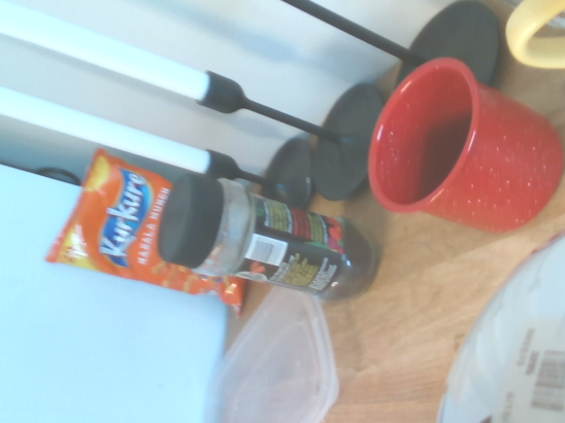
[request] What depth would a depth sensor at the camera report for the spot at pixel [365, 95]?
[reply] 54.8 cm
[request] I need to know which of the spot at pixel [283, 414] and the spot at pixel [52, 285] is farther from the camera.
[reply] The spot at pixel [52, 285]
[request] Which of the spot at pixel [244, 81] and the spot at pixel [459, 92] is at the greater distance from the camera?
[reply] The spot at pixel [244, 81]
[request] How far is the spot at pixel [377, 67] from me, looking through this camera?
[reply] 55.5 cm
